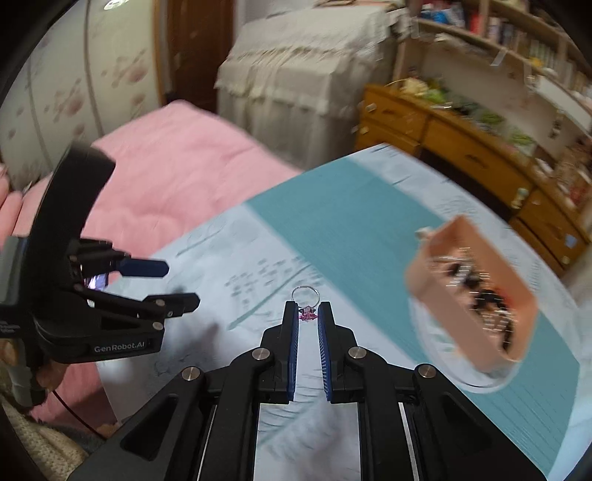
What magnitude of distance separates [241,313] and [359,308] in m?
0.116

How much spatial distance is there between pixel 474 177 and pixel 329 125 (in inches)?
29.27

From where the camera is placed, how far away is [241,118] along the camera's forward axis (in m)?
1.532

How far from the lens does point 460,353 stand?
183mm

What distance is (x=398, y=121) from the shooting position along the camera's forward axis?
32.03 inches

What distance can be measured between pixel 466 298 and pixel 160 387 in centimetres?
34.5

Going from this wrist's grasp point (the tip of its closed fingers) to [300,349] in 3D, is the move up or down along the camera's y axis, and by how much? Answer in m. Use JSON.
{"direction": "down", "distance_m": 0.048}

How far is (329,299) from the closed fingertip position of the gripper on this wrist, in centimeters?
9.5

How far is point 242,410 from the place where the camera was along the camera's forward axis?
52mm

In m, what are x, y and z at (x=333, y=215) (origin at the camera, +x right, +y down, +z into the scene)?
(0.037, -0.052, 0.300)

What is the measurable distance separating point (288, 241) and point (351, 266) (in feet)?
0.260

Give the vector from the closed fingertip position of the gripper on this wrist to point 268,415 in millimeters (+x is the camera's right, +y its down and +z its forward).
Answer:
(-31, 96, 20)

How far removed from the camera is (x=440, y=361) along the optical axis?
180mm

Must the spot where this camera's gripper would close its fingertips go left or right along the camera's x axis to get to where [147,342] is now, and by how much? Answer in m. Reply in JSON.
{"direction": "left", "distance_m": 0.092}

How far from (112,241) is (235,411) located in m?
0.589

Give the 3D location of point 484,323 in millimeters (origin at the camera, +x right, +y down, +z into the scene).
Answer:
(215, 84, 200)

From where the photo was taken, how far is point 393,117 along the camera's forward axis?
81.8cm

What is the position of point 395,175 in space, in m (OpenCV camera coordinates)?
(0.169, -0.146, 0.384)

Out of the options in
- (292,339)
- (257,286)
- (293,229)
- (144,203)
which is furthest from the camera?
(144,203)

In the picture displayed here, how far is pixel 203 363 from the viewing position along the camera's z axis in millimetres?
172

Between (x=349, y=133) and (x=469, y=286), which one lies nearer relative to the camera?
(x=469, y=286)

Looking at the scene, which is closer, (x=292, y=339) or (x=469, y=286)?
(x=292, y=339)

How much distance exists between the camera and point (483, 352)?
0.506ft

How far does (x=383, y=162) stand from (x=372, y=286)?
11.60 inches

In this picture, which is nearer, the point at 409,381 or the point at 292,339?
the point at 409,381

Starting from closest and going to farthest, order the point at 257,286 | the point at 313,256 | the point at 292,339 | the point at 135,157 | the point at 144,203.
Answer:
the point at 292,339
the point at 257,286
the point at 313,256
the point at 144,203
the point at 135,157

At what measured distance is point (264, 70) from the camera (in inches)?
42.96
